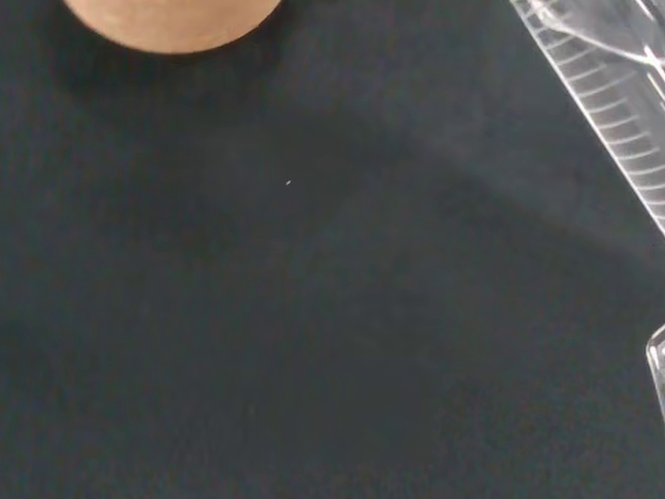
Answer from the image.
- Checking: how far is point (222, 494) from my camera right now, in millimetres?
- approximately 223 mm
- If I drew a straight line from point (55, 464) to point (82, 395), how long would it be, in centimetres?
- approximately 1.9 cm
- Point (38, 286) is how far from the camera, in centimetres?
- approximately 24.1 cm
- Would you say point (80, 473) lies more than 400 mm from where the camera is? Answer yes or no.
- no
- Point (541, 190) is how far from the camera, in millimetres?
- approximately 258 mm
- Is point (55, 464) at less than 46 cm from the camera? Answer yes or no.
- yes
